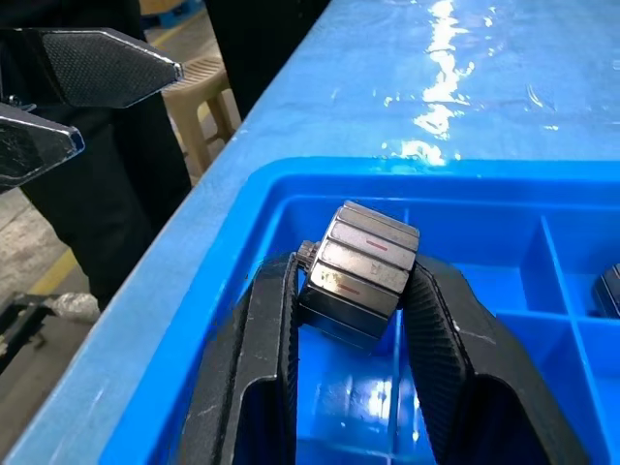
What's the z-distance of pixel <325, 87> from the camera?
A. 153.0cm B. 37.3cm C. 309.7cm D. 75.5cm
B.
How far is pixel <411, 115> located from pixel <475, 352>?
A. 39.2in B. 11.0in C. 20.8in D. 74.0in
B.
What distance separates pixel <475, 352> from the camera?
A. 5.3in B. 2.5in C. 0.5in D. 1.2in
B.
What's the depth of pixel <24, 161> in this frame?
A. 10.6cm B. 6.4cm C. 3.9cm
A.
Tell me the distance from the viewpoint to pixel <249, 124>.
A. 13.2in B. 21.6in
A.
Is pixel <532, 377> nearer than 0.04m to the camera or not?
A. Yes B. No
B.
